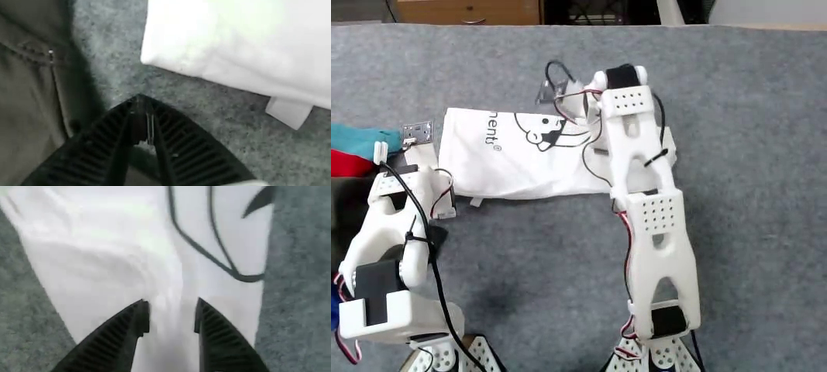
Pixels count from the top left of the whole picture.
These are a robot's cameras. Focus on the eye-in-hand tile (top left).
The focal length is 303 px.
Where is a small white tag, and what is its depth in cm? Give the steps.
Pixel: (288, 112)
Endpoints: (270, 97), (306, 118)
Size in the image = √((306 − 270)² + (118 − 97)²) = 42 px
True size ≈ 1.6 cm
Distance = focal length × true size / size in the image = 303 × 1.6 / 42 = 11.5 cm
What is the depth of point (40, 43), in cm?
9.8
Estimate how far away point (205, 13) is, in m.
0.102
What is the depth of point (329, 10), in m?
0.101
